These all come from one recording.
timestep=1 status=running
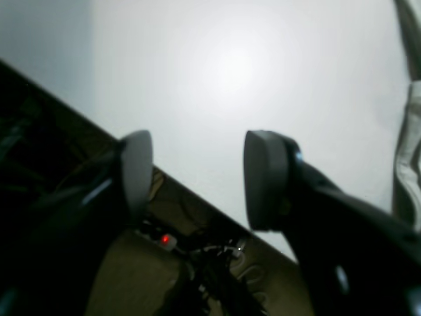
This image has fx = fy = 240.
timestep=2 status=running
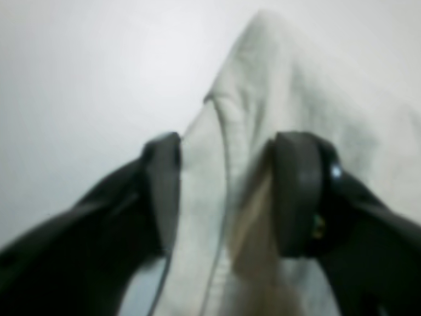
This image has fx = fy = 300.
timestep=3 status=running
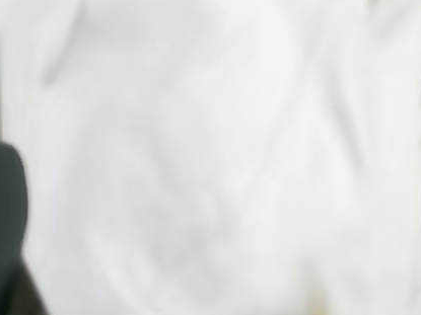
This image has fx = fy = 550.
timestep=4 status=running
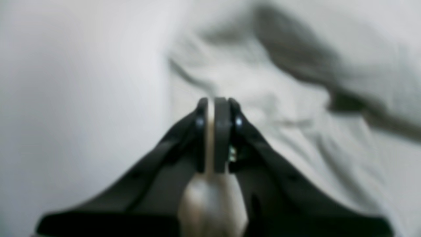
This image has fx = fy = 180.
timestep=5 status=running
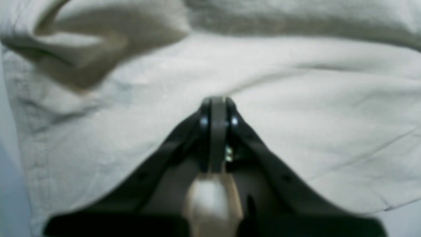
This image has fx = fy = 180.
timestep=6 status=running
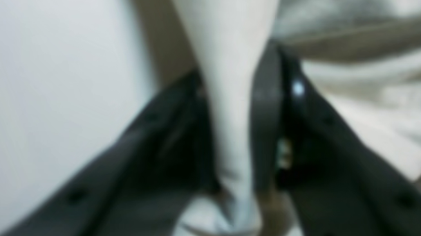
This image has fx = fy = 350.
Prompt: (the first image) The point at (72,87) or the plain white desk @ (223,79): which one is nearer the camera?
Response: The point at (72,87)

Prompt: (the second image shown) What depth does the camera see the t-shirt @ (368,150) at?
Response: 13.2 centimetres

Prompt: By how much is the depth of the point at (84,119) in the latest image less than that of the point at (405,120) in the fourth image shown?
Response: 6.8 centimetres

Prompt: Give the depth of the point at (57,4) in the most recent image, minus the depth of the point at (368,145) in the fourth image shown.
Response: -7.1 centimetres

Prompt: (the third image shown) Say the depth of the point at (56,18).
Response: 15.5 centimetres

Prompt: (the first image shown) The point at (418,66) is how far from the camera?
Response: 24.1 centimetres

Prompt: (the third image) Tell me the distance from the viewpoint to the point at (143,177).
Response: 15.5 centimetres

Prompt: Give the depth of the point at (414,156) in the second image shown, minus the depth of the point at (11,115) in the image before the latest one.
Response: 3.3 centimetres

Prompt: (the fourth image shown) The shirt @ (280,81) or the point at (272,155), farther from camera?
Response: The shirt @ (280,81)

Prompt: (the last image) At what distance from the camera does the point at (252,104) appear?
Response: 9.4 centimetres

